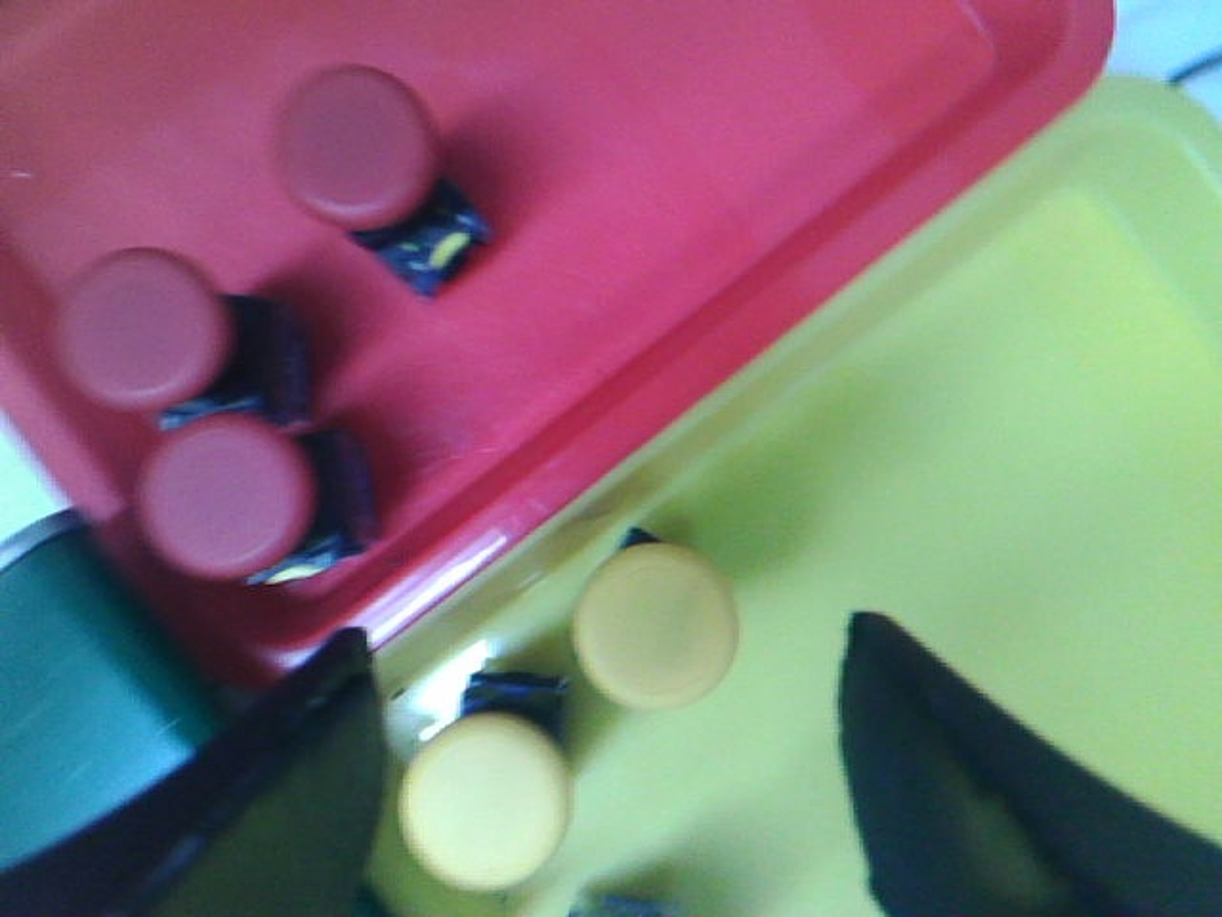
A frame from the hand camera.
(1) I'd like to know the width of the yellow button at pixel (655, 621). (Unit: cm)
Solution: Roughly 3.8 cm.
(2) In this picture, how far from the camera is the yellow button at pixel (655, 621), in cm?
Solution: Roughly 21.7 cm.
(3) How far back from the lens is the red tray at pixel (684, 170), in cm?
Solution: Roughly 29.7 cm.
